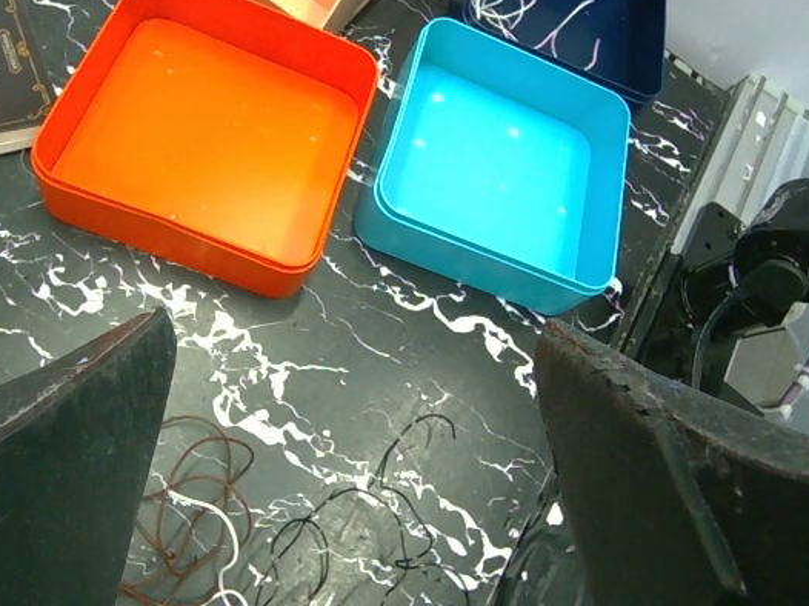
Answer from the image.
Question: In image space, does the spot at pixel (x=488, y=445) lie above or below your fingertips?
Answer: In the picture, the spot at pixel (x=488, y=445) is below the fingertips.

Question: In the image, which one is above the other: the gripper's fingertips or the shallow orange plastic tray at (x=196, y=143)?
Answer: In the image, the shallow orange plastic tray at (x=196, y=143) is above the gripper's fingertips.

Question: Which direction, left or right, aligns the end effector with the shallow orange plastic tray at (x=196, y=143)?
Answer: The shallow orange plastic tray at (x=196, y=143) lies to the gripper's left.

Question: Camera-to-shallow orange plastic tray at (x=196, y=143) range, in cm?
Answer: The distance between the lens and the shallow orange plastic tray at (x=196, y=143) is 47.8cm.

